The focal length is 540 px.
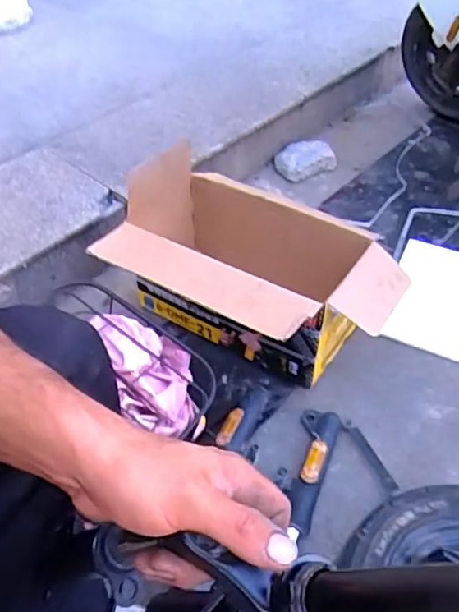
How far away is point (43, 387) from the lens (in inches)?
12.76

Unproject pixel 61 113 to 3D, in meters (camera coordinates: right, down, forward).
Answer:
(-0.408, -0.471, 1.349)

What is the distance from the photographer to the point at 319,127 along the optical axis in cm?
155.3

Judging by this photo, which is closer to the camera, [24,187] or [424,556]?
[424,556]

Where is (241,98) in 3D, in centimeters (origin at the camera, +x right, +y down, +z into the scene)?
(3.5, -57.3, 150.0)

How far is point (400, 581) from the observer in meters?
0.243

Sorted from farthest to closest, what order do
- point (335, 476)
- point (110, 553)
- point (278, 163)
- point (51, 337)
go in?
point (278, 163) → point (335, 476) → point (51, 337) → point (110, 553)

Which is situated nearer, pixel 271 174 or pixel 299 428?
pixel 299 428

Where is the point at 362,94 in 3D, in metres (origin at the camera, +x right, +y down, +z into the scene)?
(0.423, -0.670, 1.700)

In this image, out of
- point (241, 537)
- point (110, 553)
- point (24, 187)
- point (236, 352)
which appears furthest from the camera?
point (24, 187)

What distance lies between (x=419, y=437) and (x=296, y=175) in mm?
770

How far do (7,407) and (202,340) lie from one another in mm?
724

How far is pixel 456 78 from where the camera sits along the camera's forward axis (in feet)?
4.861

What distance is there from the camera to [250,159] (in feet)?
4.712

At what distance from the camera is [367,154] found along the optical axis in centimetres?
151.7

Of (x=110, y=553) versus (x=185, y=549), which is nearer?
(x=185, y=549)

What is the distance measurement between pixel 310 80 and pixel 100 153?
0.622m

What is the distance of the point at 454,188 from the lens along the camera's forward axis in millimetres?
1599

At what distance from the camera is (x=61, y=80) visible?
4.906 ft

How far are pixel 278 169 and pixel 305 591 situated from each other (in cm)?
124.0

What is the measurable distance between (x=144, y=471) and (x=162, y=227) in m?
0.851

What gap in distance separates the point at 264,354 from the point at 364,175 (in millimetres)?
658

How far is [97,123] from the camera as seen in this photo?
4.301 feet
